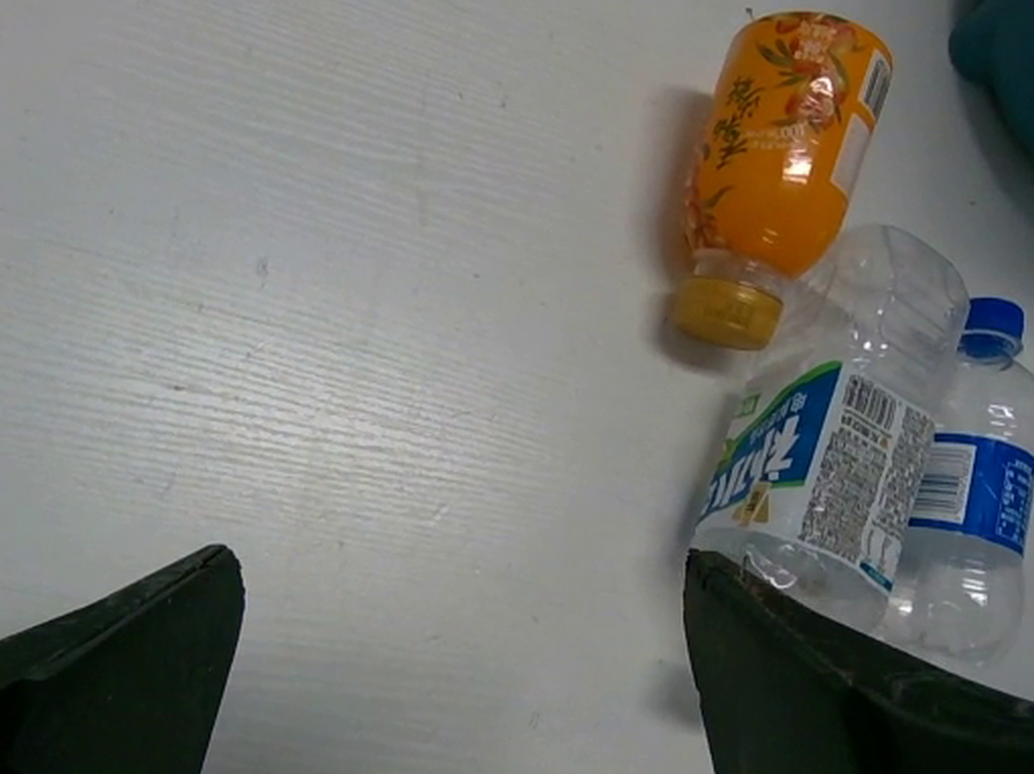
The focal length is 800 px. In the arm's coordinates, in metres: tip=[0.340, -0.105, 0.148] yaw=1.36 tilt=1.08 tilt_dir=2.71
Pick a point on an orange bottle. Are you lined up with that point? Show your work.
Orange bottle: at (785, 155)
Going straight down, the gripper lands at: (325, 582)
Error right in the picture: about 0.147 m
Error up in the picture: about 0.153 m
Picture right, in the arm's axes = (cos(yaw), sin(yaw)) = (cos(1.36), sin(1.36)) = (0.209, 0.978)
Picture up, in the arm's axes = (-sin(yaw), cos(yaw)) = (-0.978, 0.209)
Move = error right * picture right + error up * picture up = 0.147 * (0.209, 0.978) + 0.153 * (-0.978, 0.209) = (-0.119, 0.176) m
New position = tip + move = (0.340, -0.105) + (-0.119, 0.176) = (0.221, 0.071) m
Distance to move = sqrt((-0.119)^2 + 0.176^2) = 0.212 m
Lined up (within 0.02 m)? 0.212 >= 0.02, so no
